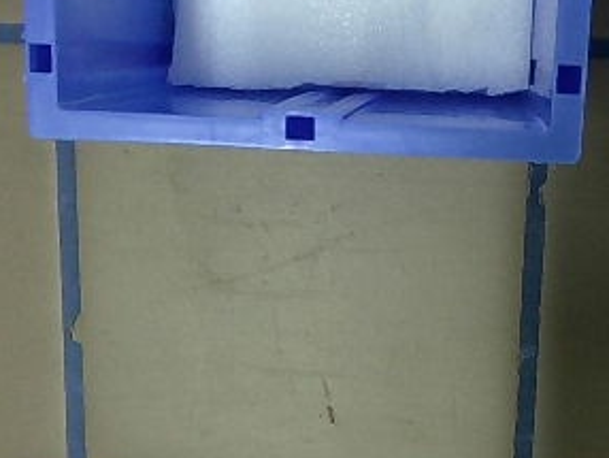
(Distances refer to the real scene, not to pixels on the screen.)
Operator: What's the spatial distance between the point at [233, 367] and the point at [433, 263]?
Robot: About 0.120 metres.
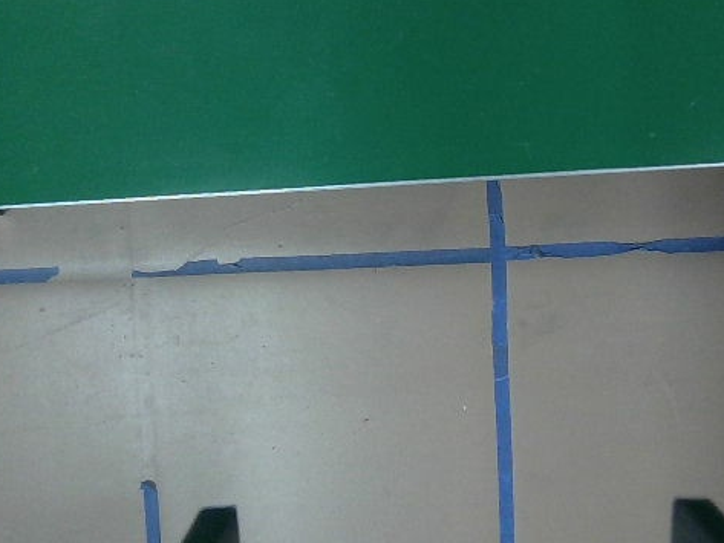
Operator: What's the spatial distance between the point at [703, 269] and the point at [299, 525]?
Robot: About 0.324 metres.
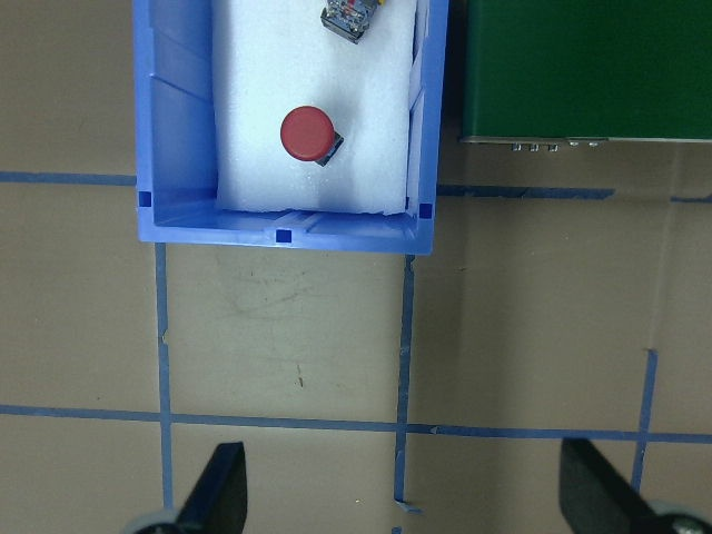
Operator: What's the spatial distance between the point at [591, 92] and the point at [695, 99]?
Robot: About 0.081 metres.
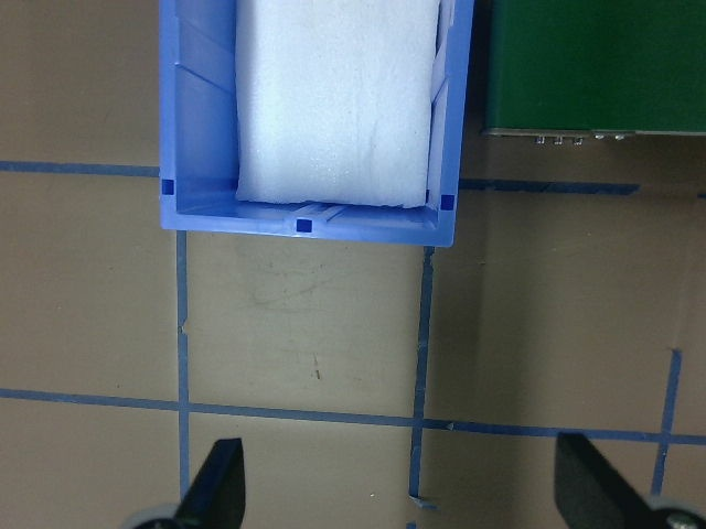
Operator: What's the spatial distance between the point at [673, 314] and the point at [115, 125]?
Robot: About 0.554 metres.
